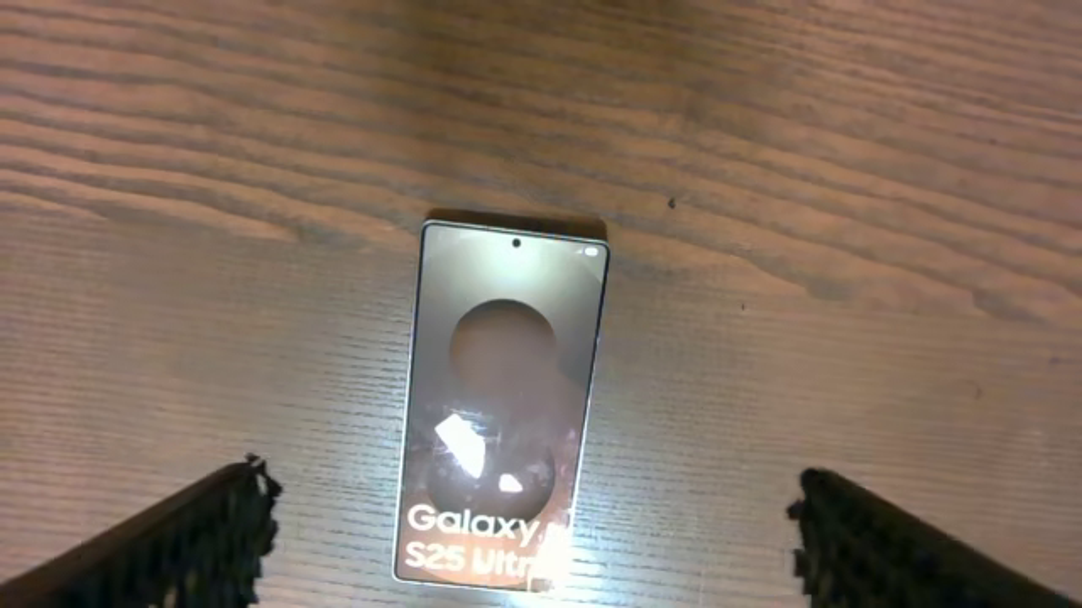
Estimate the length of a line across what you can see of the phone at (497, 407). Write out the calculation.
True size ≈ 7.5 cm
Opposite edges: (409, 399), (585, 416)
Size in pixels = √((585 - 409)² + (416 - 399)²) = 177 px
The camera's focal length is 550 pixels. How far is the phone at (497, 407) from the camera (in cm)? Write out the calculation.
Depth = focal length · true size / size in pixels = 550 · 7.5 / 177 = 23.3 cm
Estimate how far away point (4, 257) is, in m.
0.216
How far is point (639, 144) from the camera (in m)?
0.225
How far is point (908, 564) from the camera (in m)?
0.068
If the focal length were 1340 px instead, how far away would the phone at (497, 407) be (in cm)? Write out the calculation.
Depth = focal length · true size / size in pixels = 1340 · 7.5 / 177 = 56.8 cm
